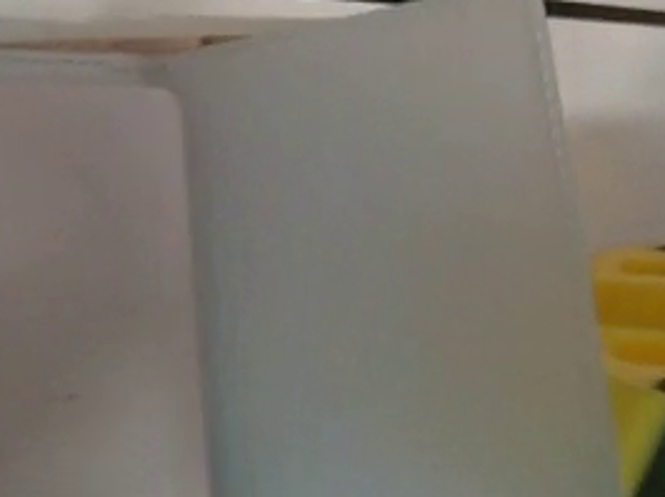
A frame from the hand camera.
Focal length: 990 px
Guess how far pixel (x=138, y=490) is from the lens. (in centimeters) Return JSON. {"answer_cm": 11.4}
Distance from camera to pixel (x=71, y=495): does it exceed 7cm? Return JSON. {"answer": true}
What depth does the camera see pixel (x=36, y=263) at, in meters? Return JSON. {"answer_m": 0.105}
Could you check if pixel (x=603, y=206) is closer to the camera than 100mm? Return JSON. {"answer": false}
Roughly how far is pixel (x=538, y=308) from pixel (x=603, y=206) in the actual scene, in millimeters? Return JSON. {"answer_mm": 124}
